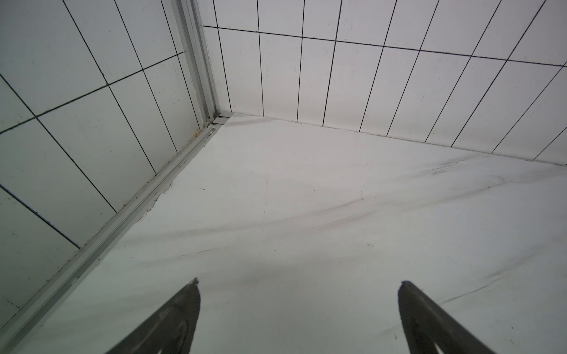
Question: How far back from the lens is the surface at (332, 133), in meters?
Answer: The camera is 0.436 meters from the surface at (332, 133).

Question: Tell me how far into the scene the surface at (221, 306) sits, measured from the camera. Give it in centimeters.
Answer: It's 19.3 centimeters away.

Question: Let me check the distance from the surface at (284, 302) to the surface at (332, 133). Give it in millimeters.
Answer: That's roughly 330 millimeters.

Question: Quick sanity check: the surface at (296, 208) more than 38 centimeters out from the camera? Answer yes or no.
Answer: no

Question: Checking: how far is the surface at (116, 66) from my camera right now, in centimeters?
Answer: Around 28.0 centimeters.

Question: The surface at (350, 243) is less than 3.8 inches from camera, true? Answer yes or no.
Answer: no

